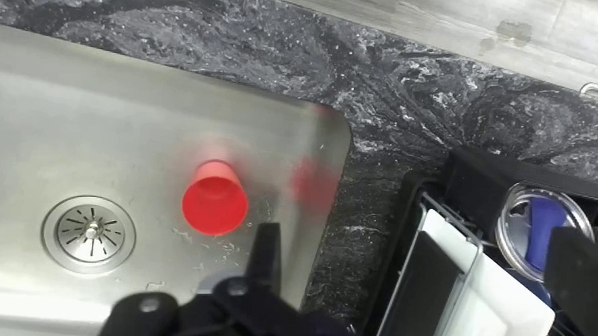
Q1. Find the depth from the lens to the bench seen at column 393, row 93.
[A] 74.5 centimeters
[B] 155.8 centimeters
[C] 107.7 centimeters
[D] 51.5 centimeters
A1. [D] 51.5 centimeters

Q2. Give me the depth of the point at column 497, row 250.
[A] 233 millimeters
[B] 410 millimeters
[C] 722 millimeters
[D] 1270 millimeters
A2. [B] 410 millimeters

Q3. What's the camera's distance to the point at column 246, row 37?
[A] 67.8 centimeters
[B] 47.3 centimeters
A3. [B] 47.3 centimeters

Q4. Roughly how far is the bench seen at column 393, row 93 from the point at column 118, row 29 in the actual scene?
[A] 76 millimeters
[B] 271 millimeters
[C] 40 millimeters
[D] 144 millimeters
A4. [B] 271 millimeters

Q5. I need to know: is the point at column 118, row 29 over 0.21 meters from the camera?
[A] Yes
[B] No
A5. [A] Yes

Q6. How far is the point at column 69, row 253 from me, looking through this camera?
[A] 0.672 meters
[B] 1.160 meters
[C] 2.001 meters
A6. [A] 0.672 meters

